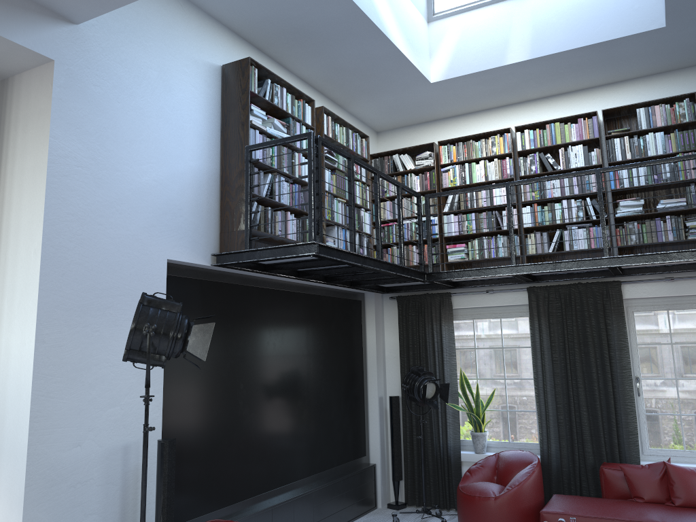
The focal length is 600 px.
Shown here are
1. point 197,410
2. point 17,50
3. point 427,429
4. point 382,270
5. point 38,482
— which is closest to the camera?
point 38,482

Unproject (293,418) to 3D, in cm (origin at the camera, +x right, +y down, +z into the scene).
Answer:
(-51, 171, 567)

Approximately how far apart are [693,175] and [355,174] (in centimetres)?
334

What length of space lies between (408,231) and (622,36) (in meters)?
2.99

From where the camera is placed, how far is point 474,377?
6.91 meters

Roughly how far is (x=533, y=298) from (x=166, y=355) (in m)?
4.44

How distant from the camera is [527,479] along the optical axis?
18.4ft

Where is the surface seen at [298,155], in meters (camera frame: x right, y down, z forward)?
(-0.45, -0.74, 5.50)

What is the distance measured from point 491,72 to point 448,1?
0.90m

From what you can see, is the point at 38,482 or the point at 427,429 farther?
the point at 427,429

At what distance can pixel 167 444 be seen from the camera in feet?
12.5

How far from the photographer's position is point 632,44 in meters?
5.69

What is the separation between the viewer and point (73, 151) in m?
3.70

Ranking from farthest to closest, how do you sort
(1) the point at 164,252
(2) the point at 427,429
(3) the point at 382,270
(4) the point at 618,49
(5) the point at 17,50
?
(2) the point at 427,429 > (4) the point at 618,49 > (3) the point at 382,270 > (1) the point at 164,252 > (5) the point at 17,50

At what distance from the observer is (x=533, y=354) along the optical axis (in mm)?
6432

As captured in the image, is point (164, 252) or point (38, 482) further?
point (164, 252)

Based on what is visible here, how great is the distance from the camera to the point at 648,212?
6.16 meters

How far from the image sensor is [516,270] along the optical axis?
5.80 m

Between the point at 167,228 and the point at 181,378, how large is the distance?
1.12m

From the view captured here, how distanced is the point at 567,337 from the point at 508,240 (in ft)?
3.83

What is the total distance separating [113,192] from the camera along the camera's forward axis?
155 inches

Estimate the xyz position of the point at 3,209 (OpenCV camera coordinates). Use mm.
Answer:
(-2101, -165, 3668)

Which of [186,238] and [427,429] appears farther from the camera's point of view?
[427,429]
